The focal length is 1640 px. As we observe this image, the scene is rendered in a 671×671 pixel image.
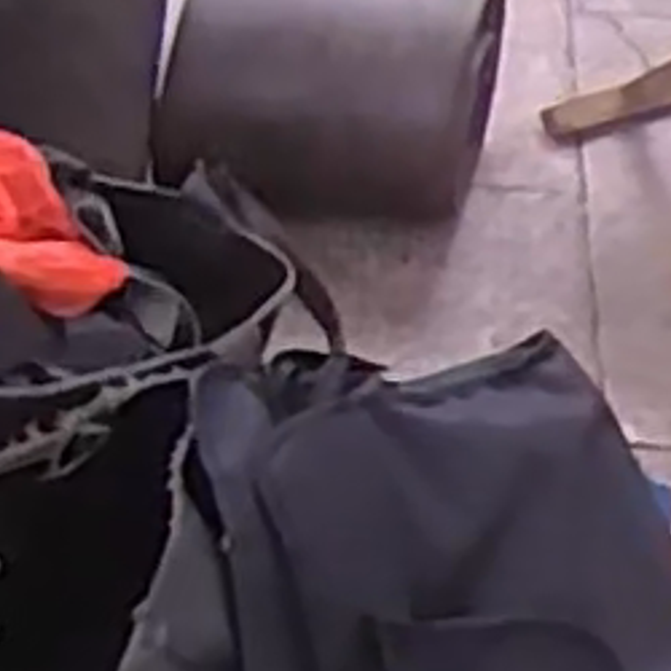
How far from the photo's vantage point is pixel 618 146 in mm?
1424

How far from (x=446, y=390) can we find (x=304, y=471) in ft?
0.369

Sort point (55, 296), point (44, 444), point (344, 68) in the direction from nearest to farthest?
point (44, 444) < point (55, 296) < point (344, 68)

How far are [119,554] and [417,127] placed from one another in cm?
39.7

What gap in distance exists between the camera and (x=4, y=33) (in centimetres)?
116.7

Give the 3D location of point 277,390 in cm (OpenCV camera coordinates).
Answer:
(-3.1, 2.9, 87.2)

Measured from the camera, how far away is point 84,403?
853 millimetres

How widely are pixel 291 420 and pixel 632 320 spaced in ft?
1.579

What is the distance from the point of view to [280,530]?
32.45 inches

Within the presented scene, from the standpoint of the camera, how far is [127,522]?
110.6cm

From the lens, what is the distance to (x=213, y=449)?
826 mm

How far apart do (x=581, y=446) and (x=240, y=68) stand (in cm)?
49.9

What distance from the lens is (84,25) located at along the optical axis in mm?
1187

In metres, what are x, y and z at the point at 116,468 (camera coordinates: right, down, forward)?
(-0.145, 0.088, 1.092)

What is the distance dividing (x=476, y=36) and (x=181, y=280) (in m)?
0.375

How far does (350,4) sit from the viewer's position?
1.302 m

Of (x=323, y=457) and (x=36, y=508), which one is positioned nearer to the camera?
(x=323, y=457)

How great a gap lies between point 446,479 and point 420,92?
0.466 meters

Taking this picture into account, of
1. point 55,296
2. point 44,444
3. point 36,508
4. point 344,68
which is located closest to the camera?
point 44,444

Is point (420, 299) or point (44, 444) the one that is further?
point (420, 299)

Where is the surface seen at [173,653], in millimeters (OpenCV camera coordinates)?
(-75, 147, 771)

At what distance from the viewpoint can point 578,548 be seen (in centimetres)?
89.2

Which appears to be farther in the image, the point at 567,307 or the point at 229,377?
the point at 567,307
